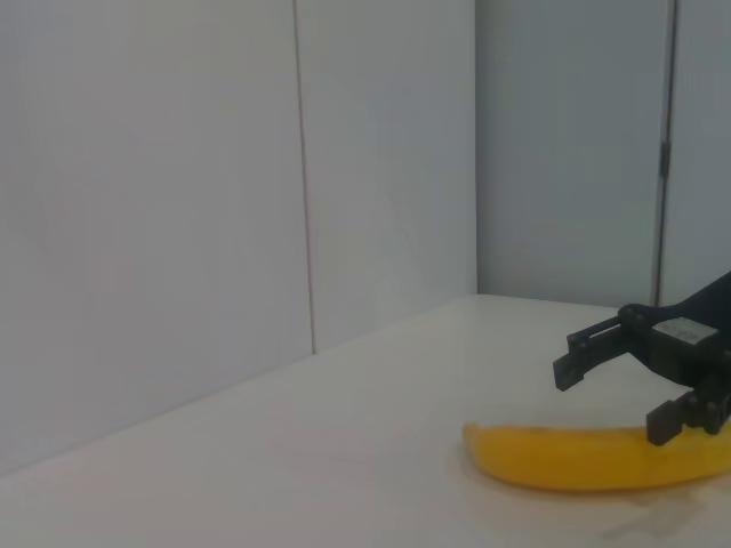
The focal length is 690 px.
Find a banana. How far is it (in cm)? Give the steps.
Position in the image: (554, 459)
Endpoints: (596, 429), (596, 490)
Size in pixels = 490 − 429 = 61 px
Physical size ≈ 3.8 cm
Distance = focal length × physical size / size in pixels = 690 × 3.8 / 61 = 43.0 cm
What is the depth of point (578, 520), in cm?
41.4
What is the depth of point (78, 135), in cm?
51.0
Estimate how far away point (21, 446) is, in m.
0.501
